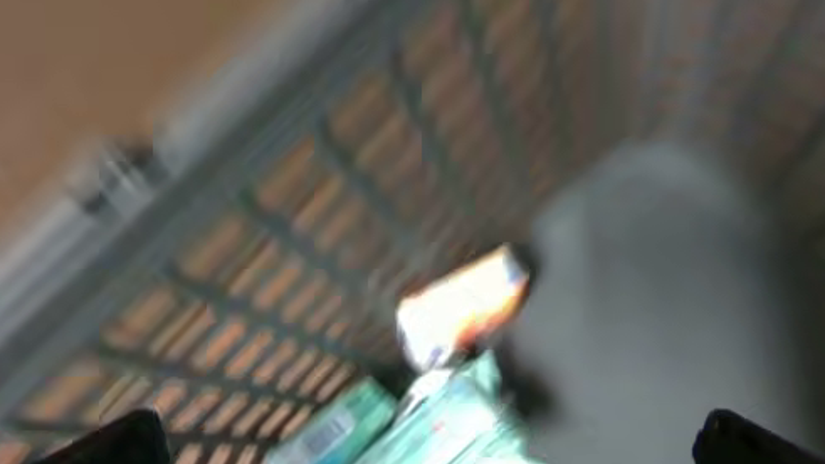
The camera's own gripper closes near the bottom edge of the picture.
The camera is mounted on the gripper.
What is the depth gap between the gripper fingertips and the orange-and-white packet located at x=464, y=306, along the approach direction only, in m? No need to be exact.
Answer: about 0.20 metres
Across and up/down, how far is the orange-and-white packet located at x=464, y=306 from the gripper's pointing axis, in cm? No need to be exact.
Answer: right: 2 centimetres and down: 10 centimetres
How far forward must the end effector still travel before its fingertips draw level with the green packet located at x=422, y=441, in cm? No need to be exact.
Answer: about 16 centimetres
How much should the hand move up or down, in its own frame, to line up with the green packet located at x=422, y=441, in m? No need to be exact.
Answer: down: 0.16 metres
